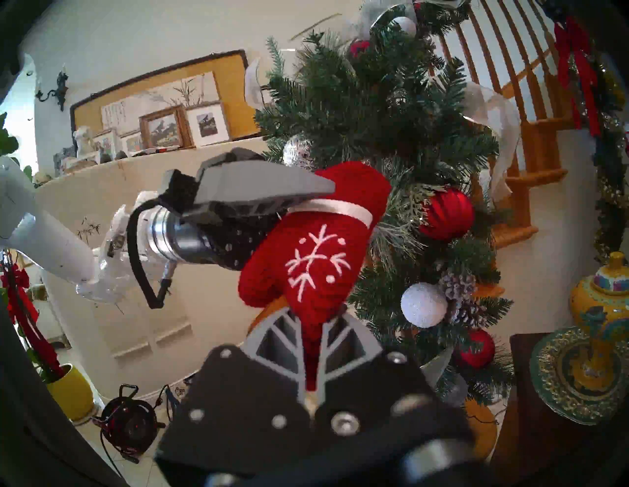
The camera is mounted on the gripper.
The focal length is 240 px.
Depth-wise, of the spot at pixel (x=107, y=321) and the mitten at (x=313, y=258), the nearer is the mitten at (x=313, y=258).
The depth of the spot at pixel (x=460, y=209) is 29cm.
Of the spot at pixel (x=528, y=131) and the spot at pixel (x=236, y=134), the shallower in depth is the spot at pixel (x=528, y=131).
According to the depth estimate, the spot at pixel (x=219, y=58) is 157cm from the camera.
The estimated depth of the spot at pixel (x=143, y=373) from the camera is 127cm.
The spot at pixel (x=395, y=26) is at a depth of 26cm.
